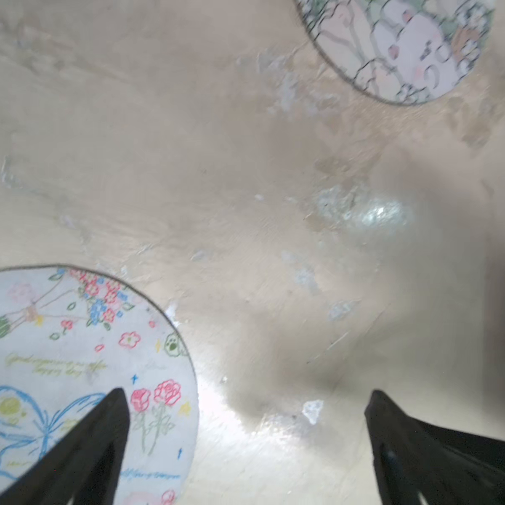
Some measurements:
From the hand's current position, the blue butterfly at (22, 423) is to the left.
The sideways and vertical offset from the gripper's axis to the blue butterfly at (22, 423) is 13 cm left and 6 cm down.
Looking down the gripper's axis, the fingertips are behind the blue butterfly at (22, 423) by 3 cm.
